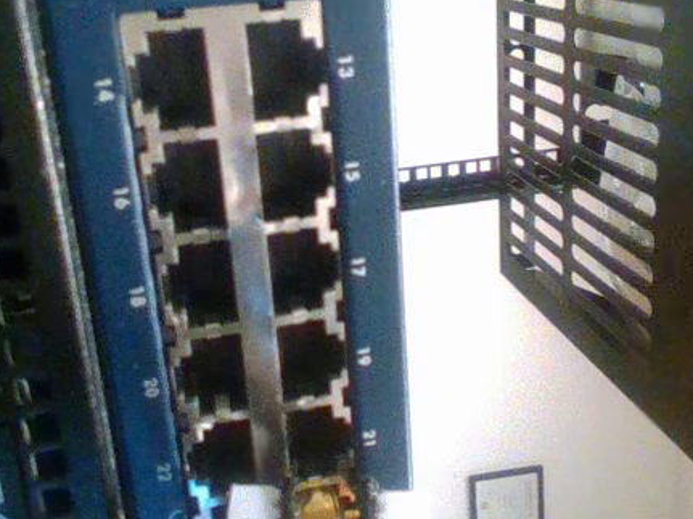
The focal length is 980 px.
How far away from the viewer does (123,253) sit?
131mm

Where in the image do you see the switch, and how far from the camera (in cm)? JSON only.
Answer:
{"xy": [86, 108], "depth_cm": 12.4}

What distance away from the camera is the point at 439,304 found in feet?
10.062

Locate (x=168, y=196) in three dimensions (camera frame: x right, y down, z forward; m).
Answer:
(-0.024, -0.008, 0.132)

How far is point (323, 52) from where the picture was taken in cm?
12.9

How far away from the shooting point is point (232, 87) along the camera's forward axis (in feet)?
0.416

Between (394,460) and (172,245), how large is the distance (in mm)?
48

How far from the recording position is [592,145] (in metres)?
0.451

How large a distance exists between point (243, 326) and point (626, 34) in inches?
12.24

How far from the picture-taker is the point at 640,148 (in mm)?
399

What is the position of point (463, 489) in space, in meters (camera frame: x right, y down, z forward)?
(0.422, 0.828, 3.504)

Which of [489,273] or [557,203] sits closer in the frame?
[557,203]

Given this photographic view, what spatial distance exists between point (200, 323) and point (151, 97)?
0.105 feet

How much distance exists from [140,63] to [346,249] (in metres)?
0.037

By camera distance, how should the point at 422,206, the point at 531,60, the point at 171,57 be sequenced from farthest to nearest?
the point at 422,206 > the point at 531,60 > the point at 171,57

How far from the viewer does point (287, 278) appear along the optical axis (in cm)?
13.9

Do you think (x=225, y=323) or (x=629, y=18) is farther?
(x=629, y=18)

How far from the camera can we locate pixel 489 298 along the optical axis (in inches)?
121.11
